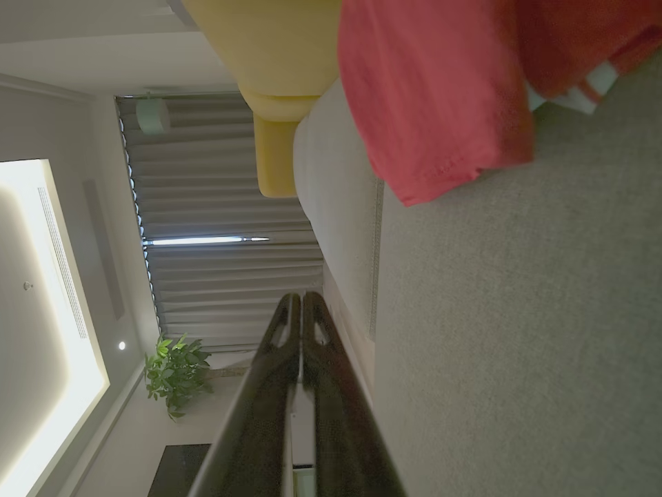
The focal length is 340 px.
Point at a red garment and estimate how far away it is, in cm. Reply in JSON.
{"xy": [434, 54], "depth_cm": 13.8}
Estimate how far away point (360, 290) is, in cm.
64.3
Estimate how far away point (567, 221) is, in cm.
13.0
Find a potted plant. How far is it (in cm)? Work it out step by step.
Location: (176, 366)
Opposite edges: (175, 343), (180, 416)
Apparent size = sqrt((180 - 175)**2 + (416 - 343)**2) = 73 px
True size ~ 72.5 cm
Depth = focal length * true size / apparent size = 340 * 72.5 / 73 = 337.7 cm
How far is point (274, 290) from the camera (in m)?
3.996
